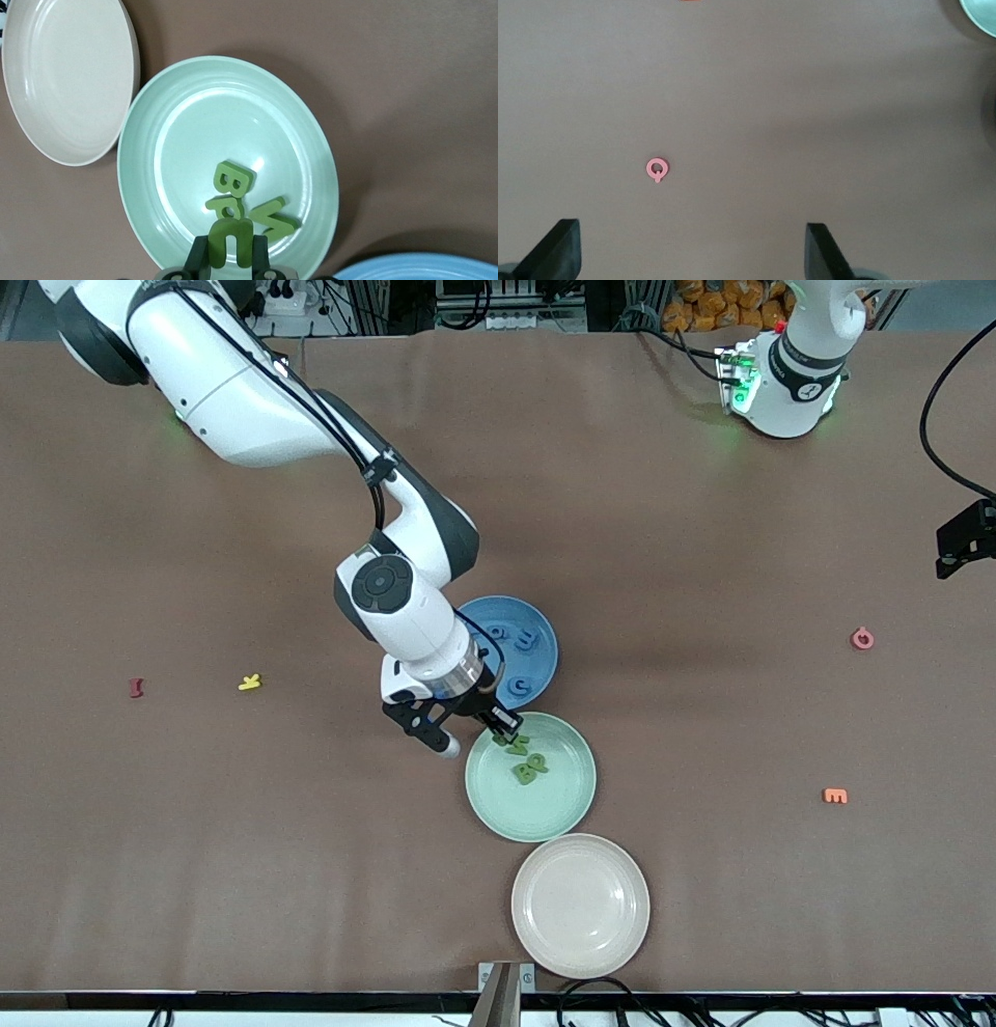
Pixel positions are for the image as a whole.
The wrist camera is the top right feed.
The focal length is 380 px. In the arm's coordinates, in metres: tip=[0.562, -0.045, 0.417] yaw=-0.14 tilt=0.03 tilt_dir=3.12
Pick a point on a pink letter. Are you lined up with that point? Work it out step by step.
Pink letter: at (656, 169)
Going straight down, the gripper lands at: (719, 111)
Offset right in the image ≈ -0.099 m
Offset up in the image ≈ -0.089 m
Image right, in the arm's axes = (cos(yaw), sin(yaw)) = (cos(-0.14), sin(-0.14)) = (0.990, -0.140)
Image up, in the arm's axes = (-sin(yaw), cos(yaw)) = (0.140, 0.990)
Move = offset right * image right + offset up * image up = -0.099 * (0.990, -0.140) + (-0.089) * (0.140, 0.990) = (-0.110, -0.074) m
New position = tip + move = (0.562, -0.045) + (-0.110, -0.074) = (0.452, -0.119) m
Distance to move = sqrt((-0.110)^2 + (-0.074)^2) = 0.133 m
Lined up (within 0.02 m)? 0.133 >= 0.02, so no
